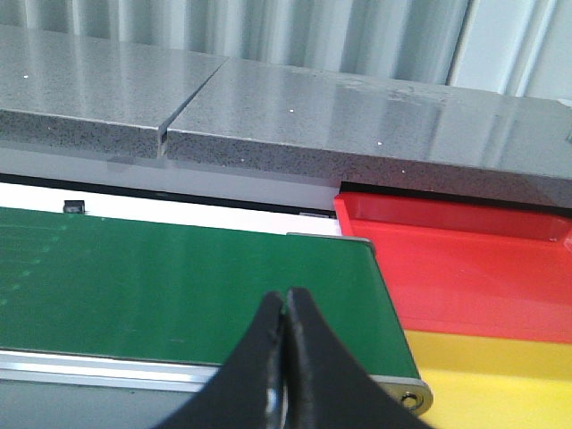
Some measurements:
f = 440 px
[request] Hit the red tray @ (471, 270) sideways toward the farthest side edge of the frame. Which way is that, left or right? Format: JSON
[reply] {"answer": "left"}
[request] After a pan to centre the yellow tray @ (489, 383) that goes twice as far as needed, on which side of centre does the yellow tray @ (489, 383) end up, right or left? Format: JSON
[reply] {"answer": "left"}
